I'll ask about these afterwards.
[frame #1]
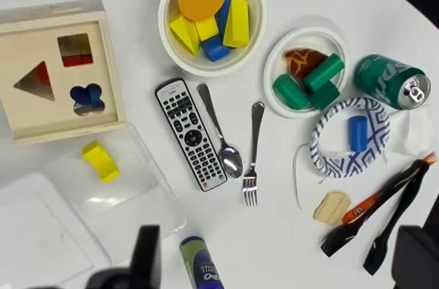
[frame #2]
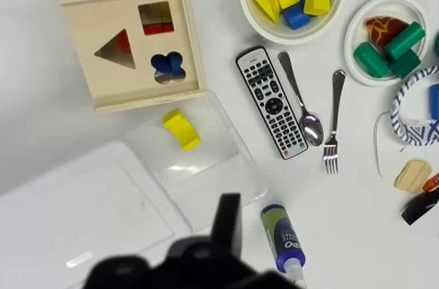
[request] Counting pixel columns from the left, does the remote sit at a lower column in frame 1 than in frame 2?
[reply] yes
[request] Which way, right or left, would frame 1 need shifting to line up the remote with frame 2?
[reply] right
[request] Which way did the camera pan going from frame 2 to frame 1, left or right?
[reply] right
